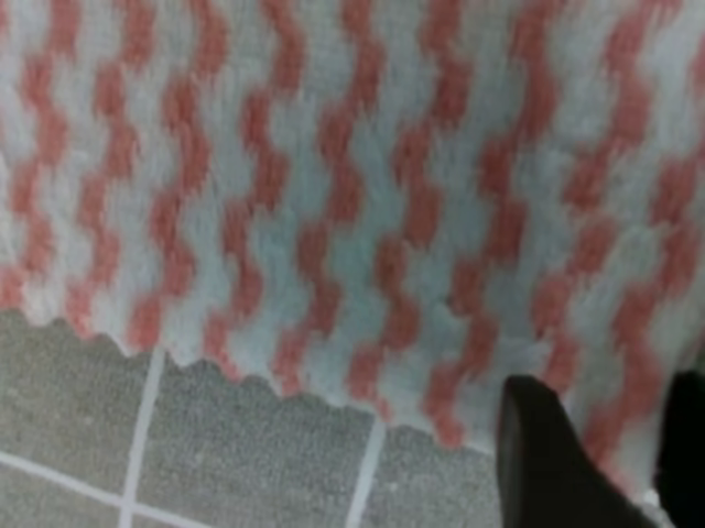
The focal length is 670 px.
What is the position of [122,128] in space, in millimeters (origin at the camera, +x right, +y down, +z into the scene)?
(-43, -30, 132)

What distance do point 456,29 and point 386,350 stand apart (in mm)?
62

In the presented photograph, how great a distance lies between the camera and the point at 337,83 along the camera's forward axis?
0.123 meters

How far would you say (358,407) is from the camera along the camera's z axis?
0.141 meters

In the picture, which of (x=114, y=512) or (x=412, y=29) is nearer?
(x=412, y=29)

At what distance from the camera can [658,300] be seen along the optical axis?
4.63 inches

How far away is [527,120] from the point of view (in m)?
0.117

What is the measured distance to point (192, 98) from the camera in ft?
0.421

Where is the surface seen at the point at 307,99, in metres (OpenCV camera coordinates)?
(-0.006, -0.034, 0.125)

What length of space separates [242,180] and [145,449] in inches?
2.68

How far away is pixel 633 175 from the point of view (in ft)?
0.377

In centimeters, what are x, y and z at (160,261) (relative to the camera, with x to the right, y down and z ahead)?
(-3.7, -0.5, 13.9)

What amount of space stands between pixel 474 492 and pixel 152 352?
75 millimetres

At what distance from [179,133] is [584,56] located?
7.5 centimetres

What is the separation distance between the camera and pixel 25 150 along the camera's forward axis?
0.449ft

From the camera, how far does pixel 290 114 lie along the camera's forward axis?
126 millimetres

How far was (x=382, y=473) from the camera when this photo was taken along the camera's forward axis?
145mm

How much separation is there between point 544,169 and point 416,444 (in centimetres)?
6.3

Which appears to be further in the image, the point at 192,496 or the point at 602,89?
the point at 192,496

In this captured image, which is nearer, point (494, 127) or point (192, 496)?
point (494, 127)

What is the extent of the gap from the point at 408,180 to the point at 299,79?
28 millimetres
